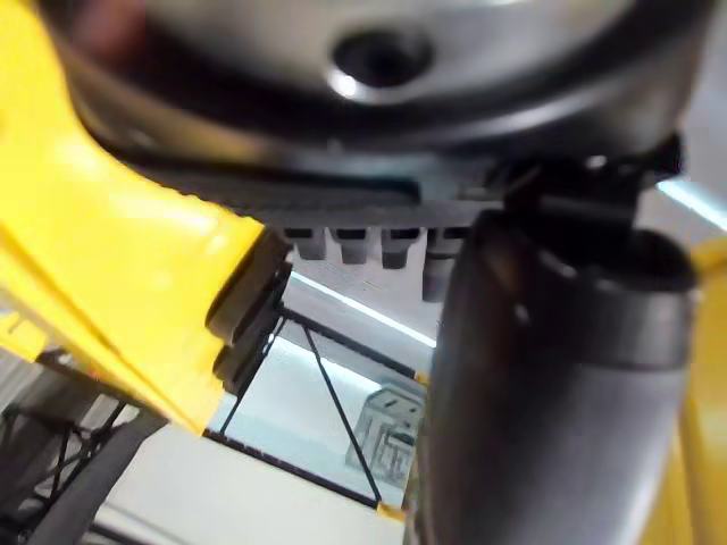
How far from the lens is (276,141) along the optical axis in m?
0.05

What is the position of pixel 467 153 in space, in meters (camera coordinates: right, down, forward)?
(0.012, -0.019, 0.048)

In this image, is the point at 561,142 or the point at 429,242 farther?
the point at 429,242

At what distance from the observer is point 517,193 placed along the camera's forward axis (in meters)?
0.05

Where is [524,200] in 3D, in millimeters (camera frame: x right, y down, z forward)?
(21, -13, 48)

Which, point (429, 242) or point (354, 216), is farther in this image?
point (429, 242)

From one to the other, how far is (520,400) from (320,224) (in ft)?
0.18

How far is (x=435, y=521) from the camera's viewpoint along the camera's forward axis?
2.69 inches

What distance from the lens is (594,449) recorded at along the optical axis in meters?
0.04

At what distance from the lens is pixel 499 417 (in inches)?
1.97

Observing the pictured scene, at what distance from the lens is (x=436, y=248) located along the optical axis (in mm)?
108

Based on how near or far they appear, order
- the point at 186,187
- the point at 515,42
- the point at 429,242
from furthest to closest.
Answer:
1. the point at 429,242
2. the point at 186,187
3. the point at 515,42

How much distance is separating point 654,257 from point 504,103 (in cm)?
2.7

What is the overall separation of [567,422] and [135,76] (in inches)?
2.86

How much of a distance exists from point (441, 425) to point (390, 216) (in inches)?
1.60

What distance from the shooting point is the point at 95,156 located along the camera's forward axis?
0.538ft

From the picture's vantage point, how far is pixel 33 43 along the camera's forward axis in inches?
4.26

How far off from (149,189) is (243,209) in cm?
20.5

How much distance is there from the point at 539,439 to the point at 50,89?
0.624 feet

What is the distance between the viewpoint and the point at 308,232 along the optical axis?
0.359 feet

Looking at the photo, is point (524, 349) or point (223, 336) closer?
point (524, 349)

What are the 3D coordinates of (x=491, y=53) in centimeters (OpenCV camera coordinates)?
(1.3, -2.8, 4.0)

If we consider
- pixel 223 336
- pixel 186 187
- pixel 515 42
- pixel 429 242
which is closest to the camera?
pixel 515 42
